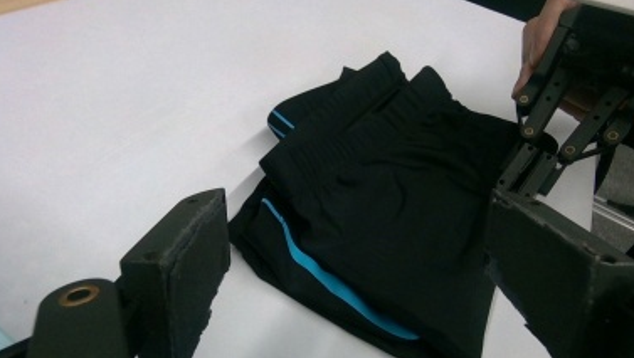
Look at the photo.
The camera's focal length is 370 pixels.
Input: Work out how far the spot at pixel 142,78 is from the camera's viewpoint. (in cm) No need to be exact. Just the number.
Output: 30
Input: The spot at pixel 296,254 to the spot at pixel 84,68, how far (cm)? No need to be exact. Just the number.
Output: 24
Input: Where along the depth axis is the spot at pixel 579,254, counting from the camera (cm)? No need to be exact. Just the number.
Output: 7
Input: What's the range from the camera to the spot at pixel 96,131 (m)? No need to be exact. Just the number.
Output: 0.26
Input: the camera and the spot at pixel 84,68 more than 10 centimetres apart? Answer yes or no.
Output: Yes.
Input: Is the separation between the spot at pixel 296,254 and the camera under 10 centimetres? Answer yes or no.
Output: No.
